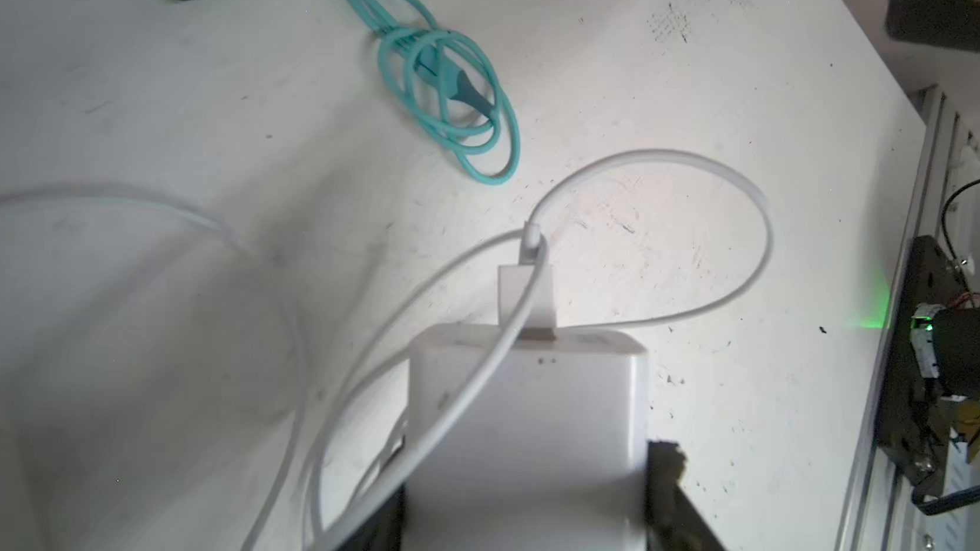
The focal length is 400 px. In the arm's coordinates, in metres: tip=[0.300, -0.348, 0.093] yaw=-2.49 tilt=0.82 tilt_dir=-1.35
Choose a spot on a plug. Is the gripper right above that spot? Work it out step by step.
Plug: at (526, 429)
Spot straight below the gripper: (516, 466)
Offset right in the image ≈ -0.008 m (as if seen from straight overhead; perspective puts the point's pixel right of the landing spot)
Offset up in the image ≈ 0.011 m
Image right, in the arm's axes = (cos(yaw), sin(yaw)) = (cos(-2.49), sin(-2.49)) = (-0.795, -0.606)
Image up, in the arm's axes = (-sin(yaw), cos(yaw)) = (0.606, -0.795)
Move = offset right × image right + offset up × image up = -0.008 × (-0.795, -0.606) + 0.011 × (0.606, -0.795) = (0.013, -0.004) m
Goal = tip + move = (0.300, -0.348) + (0.013, -0.004) = (0.313, -0.352) m
Length of the move = √(0.013² + (-0.004)²) = 0.014 m
Lined up (within 0.02 m)? 0.014 < 0.02, so yes
